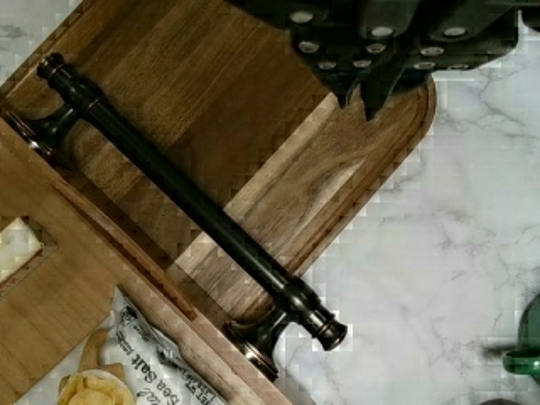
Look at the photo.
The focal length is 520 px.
Operator: Find the depth of point column 385, row 118.
Robot: about 18.5 inches
Operator: At what distance from the camera does point column 282, row 91 appear?
Robot: about 18.7 inches
Operator: Camera distance of point column 382, row 363?
Robot: about 17.9 inches
Operator: Estimate how far point column 382, row 363 lies from point column 282, row 91 in the physical scene.
Robot: about 10.1 inches
